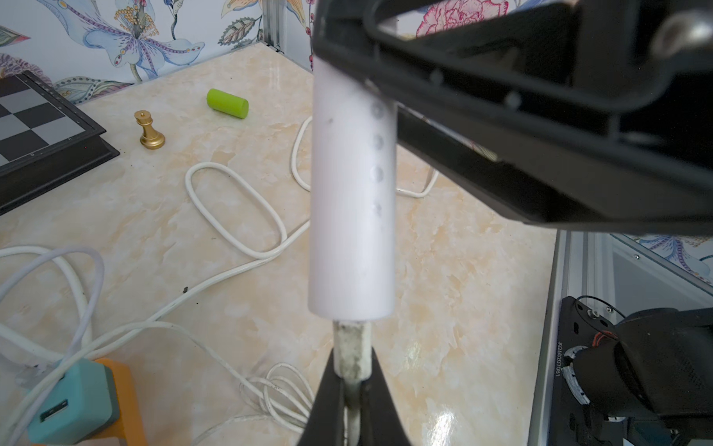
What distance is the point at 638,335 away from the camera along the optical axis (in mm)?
243

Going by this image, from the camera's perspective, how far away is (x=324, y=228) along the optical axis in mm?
61

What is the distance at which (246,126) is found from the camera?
428mm

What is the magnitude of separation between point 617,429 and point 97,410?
0.469m

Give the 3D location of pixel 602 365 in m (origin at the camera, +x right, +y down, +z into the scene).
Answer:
(0.254, 0.138, 0.280)

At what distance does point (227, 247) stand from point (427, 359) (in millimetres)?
261

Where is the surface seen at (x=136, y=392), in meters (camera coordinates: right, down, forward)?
(-0.188, 0.136, 0.227)

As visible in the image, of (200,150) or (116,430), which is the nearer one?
(116,430)

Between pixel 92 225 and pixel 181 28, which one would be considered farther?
pixel 181 28

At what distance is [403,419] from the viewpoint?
0.263 metres

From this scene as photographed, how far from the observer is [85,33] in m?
0.368

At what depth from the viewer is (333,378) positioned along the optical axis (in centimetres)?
7.9

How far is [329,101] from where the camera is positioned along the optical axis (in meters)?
0.060

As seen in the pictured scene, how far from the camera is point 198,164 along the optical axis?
36.0cm

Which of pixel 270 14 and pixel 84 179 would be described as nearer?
pixel 84 179

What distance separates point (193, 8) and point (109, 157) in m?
0.317

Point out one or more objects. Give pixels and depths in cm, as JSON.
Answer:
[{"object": "charging plug", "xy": [351, 352], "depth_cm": 7.6}]
